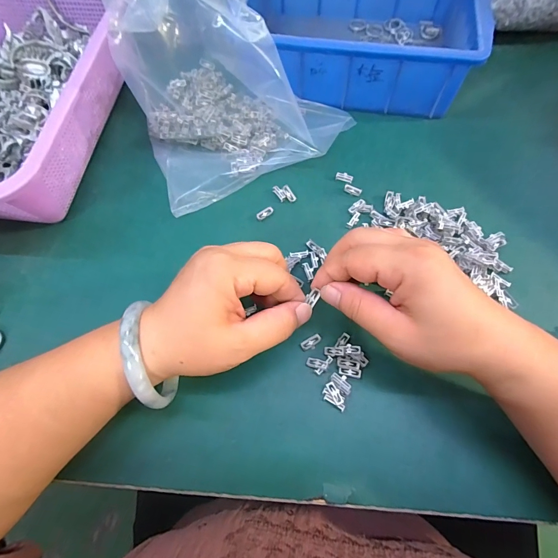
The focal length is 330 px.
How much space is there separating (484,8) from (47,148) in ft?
1.334

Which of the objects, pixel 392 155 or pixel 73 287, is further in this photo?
pixel 392 155

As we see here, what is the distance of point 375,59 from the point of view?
30.9 centimetres

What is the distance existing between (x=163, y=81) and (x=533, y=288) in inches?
15.97

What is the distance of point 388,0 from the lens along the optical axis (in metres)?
0.395

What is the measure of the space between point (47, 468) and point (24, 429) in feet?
0.122

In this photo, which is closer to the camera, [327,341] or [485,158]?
[327,341]

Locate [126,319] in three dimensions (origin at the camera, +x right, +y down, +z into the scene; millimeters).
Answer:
(-89, 23, 191)

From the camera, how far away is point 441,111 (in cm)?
34.2

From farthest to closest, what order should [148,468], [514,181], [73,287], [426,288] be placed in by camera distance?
[514,181] → [73,287] → [148,468] → [426,288]

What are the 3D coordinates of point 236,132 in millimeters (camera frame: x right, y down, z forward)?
(-43, -148, 331)

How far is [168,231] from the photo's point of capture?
12.09 inches

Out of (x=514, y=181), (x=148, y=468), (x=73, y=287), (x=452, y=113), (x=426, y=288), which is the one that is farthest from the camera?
(x=452, y=113)

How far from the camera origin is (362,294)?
200mm

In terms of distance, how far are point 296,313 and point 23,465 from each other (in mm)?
176

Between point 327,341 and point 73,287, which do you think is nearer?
point 327,341

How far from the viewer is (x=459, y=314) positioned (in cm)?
16.8

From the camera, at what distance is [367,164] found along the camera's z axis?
13.21 inches

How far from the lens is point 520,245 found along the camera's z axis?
0.288 metres

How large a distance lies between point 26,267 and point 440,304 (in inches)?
13.04

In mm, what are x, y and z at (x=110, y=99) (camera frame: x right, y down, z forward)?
(-184, -196, 356)

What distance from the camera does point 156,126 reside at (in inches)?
13.30

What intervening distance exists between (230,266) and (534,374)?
171 millimetres
